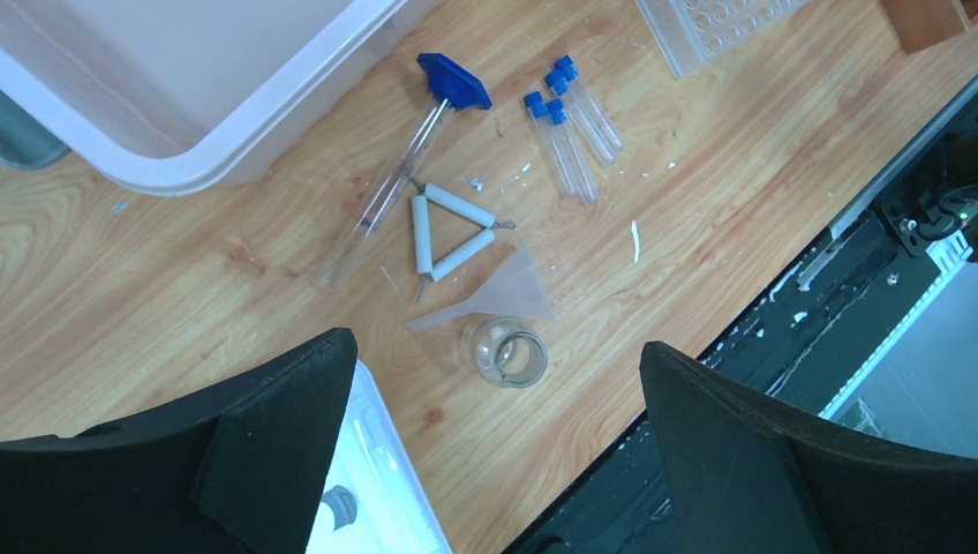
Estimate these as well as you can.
If someone wants the gripper to touch the blue-tipped rod at (392,185), which way, left or right, should they move it in the camera's view?
Answer:
left
Which side of the blue-tipped rod at (392,185) do I put my fingers on to slide it closer to the gripper, left or right, in the camera view?
Answer:
left
